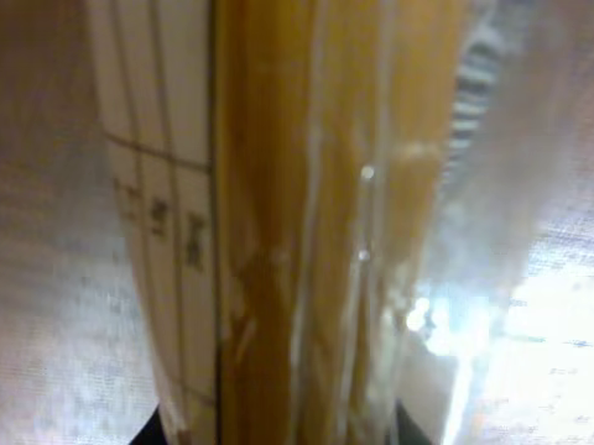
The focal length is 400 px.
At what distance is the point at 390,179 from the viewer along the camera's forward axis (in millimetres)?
90

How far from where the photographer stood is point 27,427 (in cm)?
12.9

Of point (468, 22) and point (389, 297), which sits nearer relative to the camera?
point (468, 22)

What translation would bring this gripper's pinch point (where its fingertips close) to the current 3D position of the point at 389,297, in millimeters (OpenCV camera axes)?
(26, -15, 7)

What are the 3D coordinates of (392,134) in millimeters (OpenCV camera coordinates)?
(20, -19, 86)

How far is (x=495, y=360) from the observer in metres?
0.117

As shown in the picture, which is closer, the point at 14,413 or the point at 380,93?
the point at 380,93

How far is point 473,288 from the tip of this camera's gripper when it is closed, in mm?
53

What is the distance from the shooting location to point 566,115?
0.290ft

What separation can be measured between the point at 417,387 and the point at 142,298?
84 millimetres

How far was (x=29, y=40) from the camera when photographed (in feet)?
0.268

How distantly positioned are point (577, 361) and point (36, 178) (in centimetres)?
15.5

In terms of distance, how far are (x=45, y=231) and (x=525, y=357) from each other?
13.7 centimetres

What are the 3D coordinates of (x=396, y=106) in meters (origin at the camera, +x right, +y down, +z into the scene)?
(0.021, -0.024, 0.083)

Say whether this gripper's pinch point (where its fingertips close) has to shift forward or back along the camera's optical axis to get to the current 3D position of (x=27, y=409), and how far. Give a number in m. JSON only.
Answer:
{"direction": "forward", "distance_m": 0.031}

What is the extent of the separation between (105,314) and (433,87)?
101mm

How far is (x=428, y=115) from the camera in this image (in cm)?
8.5

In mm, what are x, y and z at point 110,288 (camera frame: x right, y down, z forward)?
(-50, 18, 107)

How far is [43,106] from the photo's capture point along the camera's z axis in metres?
0.087

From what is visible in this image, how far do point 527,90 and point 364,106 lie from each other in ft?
0.118

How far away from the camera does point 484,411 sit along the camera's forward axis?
0.414 feet

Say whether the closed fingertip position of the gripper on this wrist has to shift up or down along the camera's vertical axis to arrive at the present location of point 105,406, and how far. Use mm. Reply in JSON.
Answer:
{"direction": "down", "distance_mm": 24}

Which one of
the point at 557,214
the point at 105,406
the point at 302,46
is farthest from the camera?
the point at 105,406

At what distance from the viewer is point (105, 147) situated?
9.1cm

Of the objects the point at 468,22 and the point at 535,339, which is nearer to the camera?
the point at 468,22

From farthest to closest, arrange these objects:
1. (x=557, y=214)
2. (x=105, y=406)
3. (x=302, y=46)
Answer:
(x=105, y=406)
(x=557, y=214)
(x=302, y=46)
